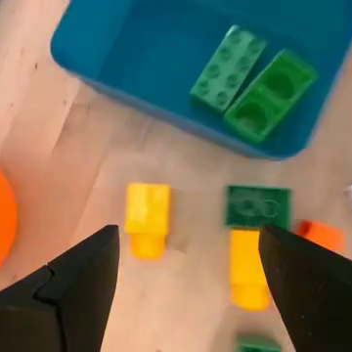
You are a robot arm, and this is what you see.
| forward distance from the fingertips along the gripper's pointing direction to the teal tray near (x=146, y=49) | 8.1 in. |
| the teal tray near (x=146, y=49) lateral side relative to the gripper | Left. |
